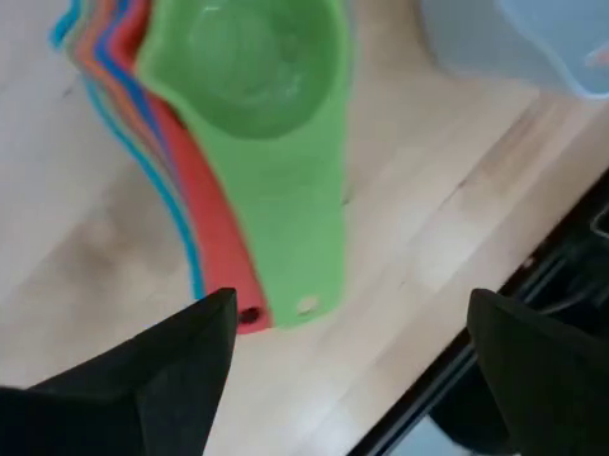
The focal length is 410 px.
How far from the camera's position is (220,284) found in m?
0.145

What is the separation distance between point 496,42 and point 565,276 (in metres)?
0.196

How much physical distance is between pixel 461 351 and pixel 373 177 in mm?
155

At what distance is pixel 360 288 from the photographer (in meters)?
0.245

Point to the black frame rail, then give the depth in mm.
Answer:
(569, 232), 288 mm

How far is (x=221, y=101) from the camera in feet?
0.392

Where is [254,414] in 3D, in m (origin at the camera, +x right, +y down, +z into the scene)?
(-0.030, 0.111, 0.243)

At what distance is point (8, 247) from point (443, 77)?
221 mm

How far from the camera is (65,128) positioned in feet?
0.536

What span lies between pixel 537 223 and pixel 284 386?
20.4cm

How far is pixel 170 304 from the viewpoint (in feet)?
0.664

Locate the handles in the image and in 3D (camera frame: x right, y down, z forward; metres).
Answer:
(289,298), at (-0.005, 0.027, 0.155)

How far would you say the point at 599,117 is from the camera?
10.69 inches

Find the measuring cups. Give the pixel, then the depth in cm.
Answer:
[246, 76], 12.3 cm

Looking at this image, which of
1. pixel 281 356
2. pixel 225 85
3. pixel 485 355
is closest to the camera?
pixel 485 355

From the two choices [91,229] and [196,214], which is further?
[91,229]

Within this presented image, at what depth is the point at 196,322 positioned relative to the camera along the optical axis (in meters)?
0.084

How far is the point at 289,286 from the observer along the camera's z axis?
15.2cm

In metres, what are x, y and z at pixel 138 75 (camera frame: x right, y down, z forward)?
(-0.042, -0.039, 0.106)

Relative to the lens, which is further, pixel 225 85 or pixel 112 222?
pixel 112 222
